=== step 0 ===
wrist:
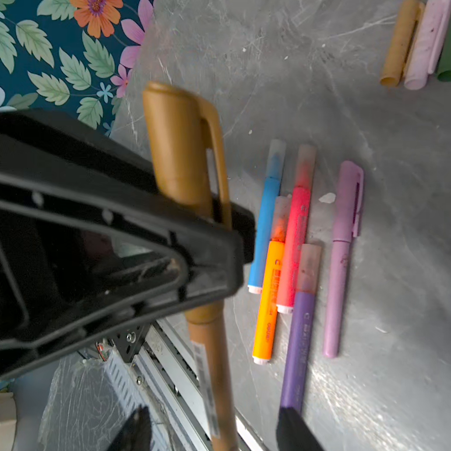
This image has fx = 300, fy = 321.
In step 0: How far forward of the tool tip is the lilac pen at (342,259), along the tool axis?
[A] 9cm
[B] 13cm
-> [B] 13cm
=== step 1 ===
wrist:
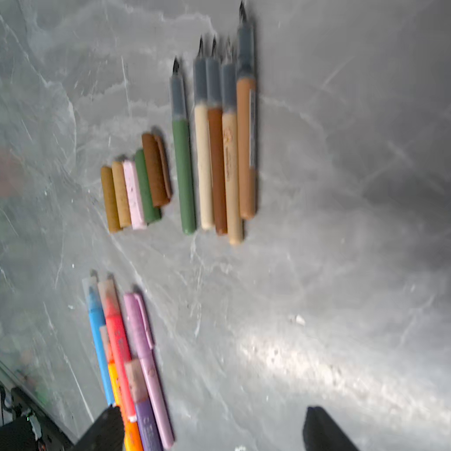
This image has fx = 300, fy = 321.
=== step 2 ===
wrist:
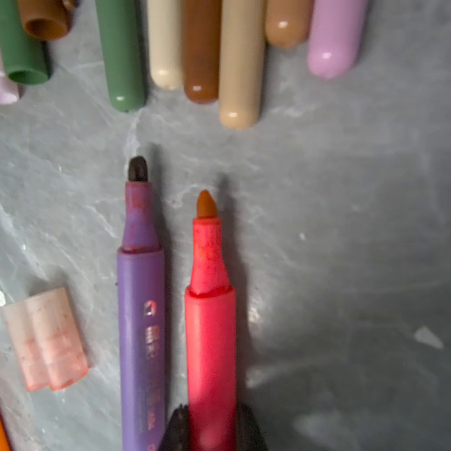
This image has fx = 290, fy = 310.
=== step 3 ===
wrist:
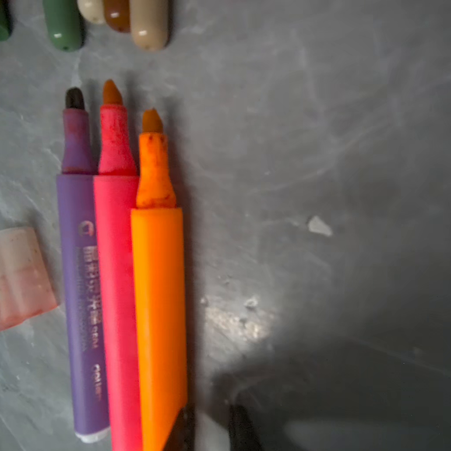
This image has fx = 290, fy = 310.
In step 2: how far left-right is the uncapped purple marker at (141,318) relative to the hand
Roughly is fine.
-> Left: 2cm.
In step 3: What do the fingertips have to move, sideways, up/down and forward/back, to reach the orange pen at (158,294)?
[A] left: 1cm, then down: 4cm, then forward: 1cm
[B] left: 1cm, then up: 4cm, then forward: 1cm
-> [B] left: 1cm, then up: 4cm, then forward: 1cm
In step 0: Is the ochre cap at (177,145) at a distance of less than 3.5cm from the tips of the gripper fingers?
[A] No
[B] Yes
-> [A] No
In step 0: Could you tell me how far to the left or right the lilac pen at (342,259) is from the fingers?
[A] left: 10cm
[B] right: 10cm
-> [B] right: 10cm
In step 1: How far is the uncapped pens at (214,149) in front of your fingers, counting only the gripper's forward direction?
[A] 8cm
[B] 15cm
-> [B] 15cm
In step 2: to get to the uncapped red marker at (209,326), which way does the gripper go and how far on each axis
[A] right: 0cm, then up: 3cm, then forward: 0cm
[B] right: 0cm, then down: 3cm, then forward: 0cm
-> [A] right: 0cm, then up: 3cm, then forward: 0cm
